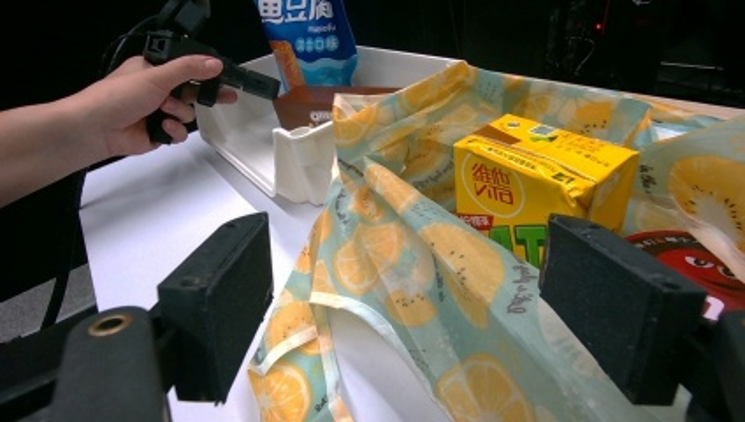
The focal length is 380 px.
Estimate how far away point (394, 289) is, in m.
0.192
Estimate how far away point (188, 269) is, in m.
0.069
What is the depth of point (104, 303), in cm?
28.9
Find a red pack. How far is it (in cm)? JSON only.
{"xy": [689, 264], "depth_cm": 13.5}
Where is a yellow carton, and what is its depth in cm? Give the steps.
Position in the image: (540, 180)
Edge pixels: (454, 169), (621, 218)
Span in the image = √((621 − 454)² + (218 − 169)²) = 174 px
Physical span ≈ 7.3 cm
Distance = focal length × physical span / span in the image = 380 × 7.3 / 174 = 15.9 cm
